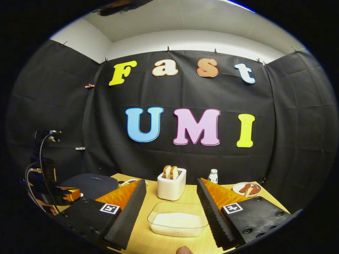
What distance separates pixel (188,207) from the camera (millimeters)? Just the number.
403

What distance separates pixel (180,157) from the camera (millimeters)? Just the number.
843

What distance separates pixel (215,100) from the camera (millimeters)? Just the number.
856

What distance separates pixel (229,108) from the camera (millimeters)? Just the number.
830

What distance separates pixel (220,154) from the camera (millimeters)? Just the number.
796

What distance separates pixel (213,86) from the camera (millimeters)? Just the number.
873

